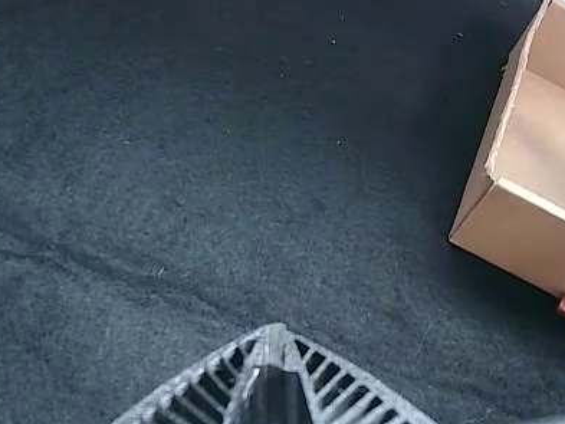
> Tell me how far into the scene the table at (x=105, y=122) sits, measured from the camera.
About 25.7 cm.
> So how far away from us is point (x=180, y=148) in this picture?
That's 26.0 cm.
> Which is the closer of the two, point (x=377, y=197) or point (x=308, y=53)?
Point (x=377, y=197), I think.
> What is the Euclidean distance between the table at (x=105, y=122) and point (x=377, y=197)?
About 11.2 cm.
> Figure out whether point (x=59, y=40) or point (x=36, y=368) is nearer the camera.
Point (x=36, y=368) sits closer.
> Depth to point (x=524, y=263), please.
It's 26.5 cm away.
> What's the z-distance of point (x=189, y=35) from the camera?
Close to 30.2 cm.
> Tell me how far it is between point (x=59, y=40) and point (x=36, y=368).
Estimated: 14.1 cm.
